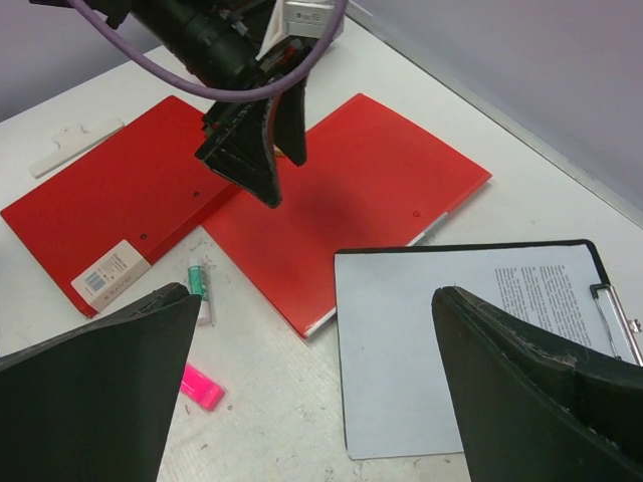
Q1. quick check: pixel 400,357 or pixel 235,41 closer to cam?
A1. Pixel 235,41

Q2. Give me the depth of pixel 489,450.
A2. 10.2 cm

Q3. Pixel 172,451 is how far from the camera?
A3. 43.2 cm

Q4. What's the distance to pixel 399,290 from the camera position?
A4. 49.2 cm

Q5. Distance of pixel 627,154 from the lens?
A5. 52.8 cm

